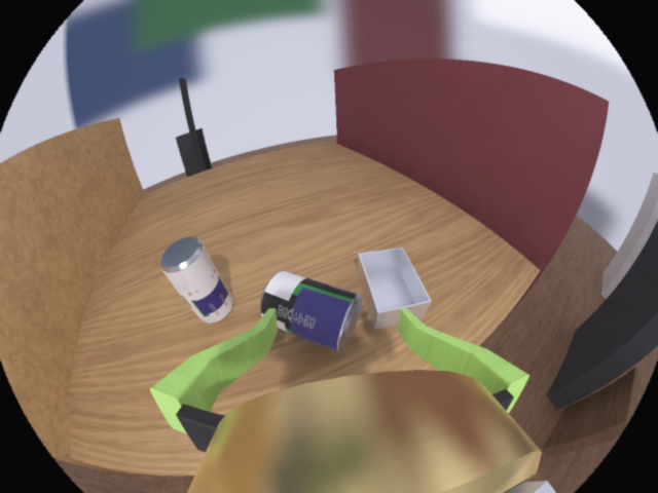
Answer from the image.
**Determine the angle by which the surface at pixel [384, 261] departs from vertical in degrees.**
0 degrees.

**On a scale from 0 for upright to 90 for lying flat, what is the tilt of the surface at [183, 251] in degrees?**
90 degrees.

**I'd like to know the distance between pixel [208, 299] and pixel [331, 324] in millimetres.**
170 mm.

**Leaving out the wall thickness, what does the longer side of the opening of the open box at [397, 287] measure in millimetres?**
103 mm.

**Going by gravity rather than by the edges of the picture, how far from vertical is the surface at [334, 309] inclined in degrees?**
75 degrees.

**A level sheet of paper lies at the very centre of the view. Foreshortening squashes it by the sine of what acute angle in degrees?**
41 degrees.

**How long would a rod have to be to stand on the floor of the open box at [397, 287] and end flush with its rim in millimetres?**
41 mm.

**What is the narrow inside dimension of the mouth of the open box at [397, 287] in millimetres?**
69 mm.

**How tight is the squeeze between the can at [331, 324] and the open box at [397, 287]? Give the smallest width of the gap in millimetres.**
14 mm.

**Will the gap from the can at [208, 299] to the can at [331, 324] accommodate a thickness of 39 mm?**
Yes.

